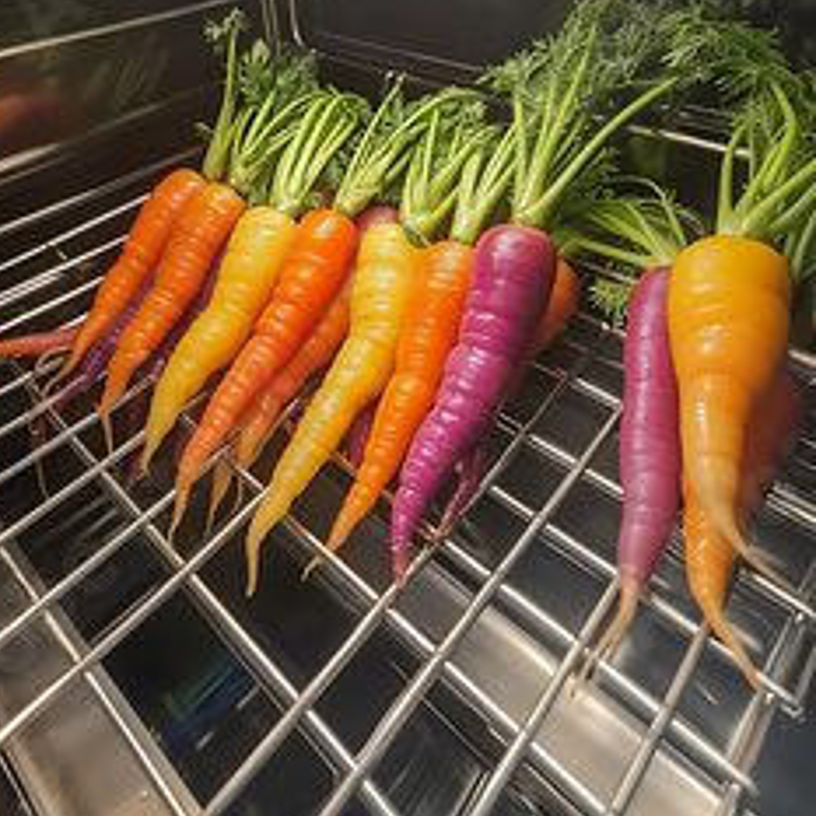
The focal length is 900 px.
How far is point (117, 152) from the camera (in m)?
0.536
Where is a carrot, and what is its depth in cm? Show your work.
Location: (527, 246)
Edge pixels: (400, 576), (618, 1)
Span in pixels = sqrt((618 - 400)**2 + (576 - 1)**2) = 615 px
Physical span ~ 25.7 cm
Depth = focal length * physical span / span in pixels = 900 * 25.7 / 615 = 37.6 cm
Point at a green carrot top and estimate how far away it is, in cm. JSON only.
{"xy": [579, 96], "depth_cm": 38.9}
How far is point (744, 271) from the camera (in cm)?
32.4
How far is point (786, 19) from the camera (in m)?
0.368
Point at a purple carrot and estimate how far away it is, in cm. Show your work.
Location: (646, 450)
Edge pixels: (590, 670), (660, 267)
Span in pixels = sqrt((660 - 590)**2 + (670 - 267)**2) = 409 px
Physical span ~ 14.8 cm
Depth = focal length * physical span / span in pixels = 900 * 14.8 / 409 = 32.6 cm
